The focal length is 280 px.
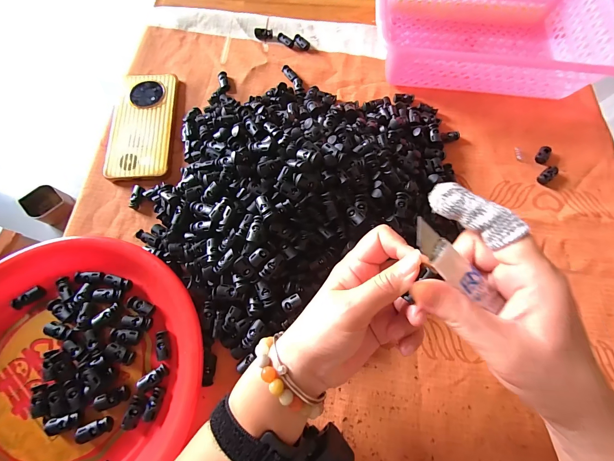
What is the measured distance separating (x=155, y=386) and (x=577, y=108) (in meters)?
0.628

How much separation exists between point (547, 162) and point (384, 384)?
35.5 cm

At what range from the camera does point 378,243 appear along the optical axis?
0.208 meters

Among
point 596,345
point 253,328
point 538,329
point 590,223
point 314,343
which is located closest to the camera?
point 538,329

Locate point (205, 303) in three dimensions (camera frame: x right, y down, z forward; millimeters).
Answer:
(-104, 74, 288)

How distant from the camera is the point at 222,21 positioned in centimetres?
42.9

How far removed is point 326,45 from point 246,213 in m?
0.315

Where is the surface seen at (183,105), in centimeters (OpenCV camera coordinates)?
(-16.8, -17.0, 38.1)

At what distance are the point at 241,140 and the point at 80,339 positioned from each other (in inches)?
10.09

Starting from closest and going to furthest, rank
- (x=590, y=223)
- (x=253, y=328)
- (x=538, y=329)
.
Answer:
(x=538, y=329)
(x=253, y=328)
(x=590, y=223)

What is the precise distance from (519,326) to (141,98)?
1.528 feet

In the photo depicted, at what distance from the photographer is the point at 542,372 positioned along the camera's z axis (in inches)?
5.71

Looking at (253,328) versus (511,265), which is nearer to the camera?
(511,265)

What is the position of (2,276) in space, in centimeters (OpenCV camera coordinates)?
(-30.1, 4.5, 27.8)

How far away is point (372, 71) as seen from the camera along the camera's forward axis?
1.354 ft

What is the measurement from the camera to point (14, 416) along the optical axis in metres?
0.263

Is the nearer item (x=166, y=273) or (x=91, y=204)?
(x=166, y=273)

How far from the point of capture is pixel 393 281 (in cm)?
18.9

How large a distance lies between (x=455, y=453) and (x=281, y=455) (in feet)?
0.585

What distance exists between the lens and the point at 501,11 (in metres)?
0.440

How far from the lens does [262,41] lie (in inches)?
16.84

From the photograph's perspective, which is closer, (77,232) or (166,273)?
(166,273)

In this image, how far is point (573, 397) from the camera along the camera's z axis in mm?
148
